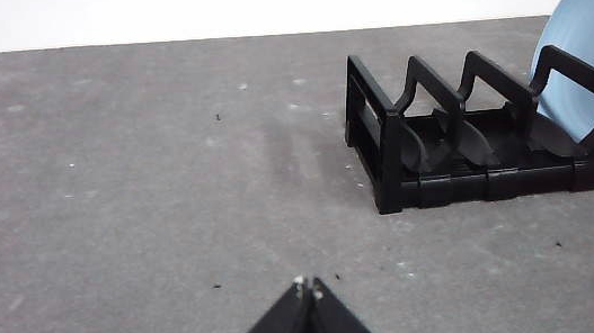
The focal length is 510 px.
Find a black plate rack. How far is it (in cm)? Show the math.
Location: (453, 154)
Edges: (499, 67), (506, 198)
Apparent size = √((506 − 499)² + (198 − 67)²) = 131 px
Real size ≈ 10.2 cm
Distance = focal length × real size / apparent size = 510 × 10.2 / 131 = 39.7 cm
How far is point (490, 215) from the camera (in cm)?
36.6
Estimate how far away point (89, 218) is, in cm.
36.9
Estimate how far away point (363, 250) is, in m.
0.336
